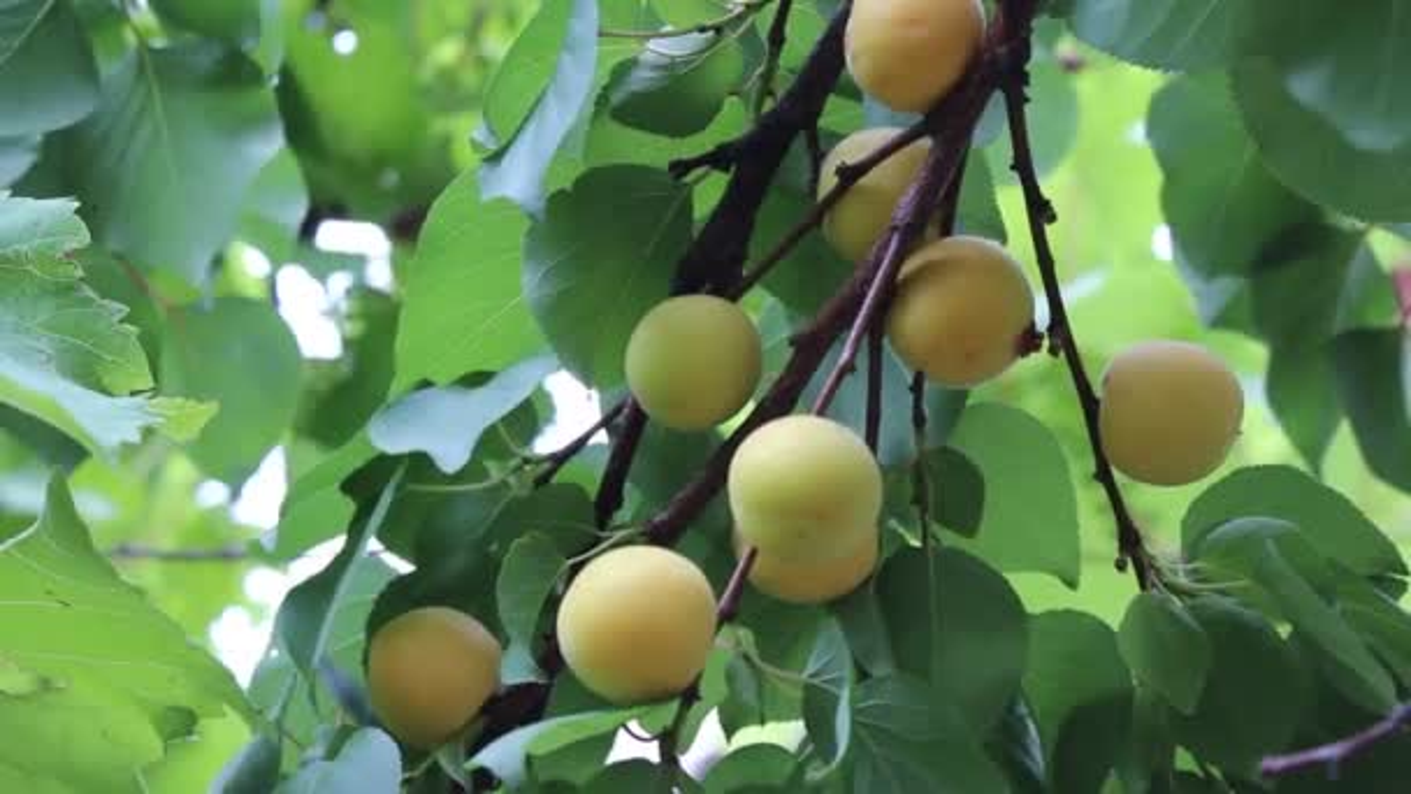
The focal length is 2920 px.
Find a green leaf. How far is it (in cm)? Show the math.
Position in the image: (172, 154)
Edge pixels: (124, 254), (223, 49)
Span in pixels = √((223 - 124)² + (254 - 49)²) = 228 px
Actual span ≈ 7.5 cm
Depth = focal length × actual span / span in pixels = 2920 × 7.5 / 228 = 96.1 cm
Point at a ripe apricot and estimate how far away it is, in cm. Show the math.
Position in the image: (637, 623)
Edge pixels: (583, 681), (695, 565)
Span in pixels = √((695 - 583)² + (681 - 565)²) = 161 px
Actual span ≈ 3.7 cm
Depth = focal length × actual span / span in pixels = 2920 × 3.7 / 161 = 67.1 cm
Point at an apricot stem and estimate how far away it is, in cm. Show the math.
Position in the image: (1057, 307)
Edge pixels: (1006, 5), (1140, 586)
Span in pixels = √((1140 - 1006)² + (586 - 5)²) = 596 px
Actual span ≈ 15.3 cm
Depth = focal length × actual span / span in pixels = 2920 × 15.3 / 596 = 75.0 cm
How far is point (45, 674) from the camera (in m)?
0.75
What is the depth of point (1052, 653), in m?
0.77
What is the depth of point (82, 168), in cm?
95.1
